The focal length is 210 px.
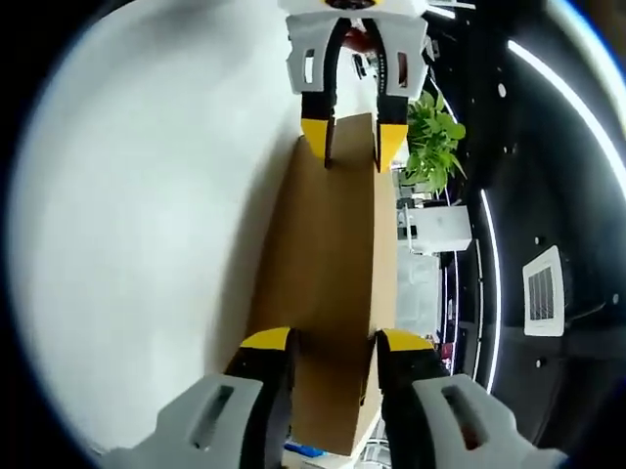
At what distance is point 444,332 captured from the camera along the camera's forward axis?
4.72 metres

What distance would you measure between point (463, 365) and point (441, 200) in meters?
4.65

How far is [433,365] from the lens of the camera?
0.06 m

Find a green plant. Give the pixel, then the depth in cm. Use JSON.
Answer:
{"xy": [430, 147], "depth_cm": 55.8}

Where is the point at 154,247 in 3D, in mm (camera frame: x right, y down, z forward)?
(-100, 5, 87)

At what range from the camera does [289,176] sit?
20.1cm

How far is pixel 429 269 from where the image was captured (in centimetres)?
104.9

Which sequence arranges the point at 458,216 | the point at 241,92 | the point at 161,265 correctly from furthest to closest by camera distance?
the point at 458,216 → the point at 241,92 → the point at 161,265

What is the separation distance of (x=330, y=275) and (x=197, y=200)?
102mm

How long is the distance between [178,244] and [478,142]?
16.332 feet

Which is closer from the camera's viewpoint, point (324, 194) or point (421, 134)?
point (324, 194)

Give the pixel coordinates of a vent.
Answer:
(541,283)

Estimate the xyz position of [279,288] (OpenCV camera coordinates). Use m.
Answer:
(-0.034, 0.036, 0.140)

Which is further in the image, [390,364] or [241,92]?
[241,92]

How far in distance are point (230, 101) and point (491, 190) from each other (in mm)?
4615

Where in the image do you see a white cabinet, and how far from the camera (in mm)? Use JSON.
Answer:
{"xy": [437, 225], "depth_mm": 4625}

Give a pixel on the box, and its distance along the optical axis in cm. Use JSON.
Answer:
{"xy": [325, 264], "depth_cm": 13.4}

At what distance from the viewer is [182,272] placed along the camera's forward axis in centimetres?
10.4

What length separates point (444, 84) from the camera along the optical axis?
12.101 ft

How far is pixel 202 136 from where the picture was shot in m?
0.12

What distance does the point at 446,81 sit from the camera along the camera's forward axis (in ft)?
11.64
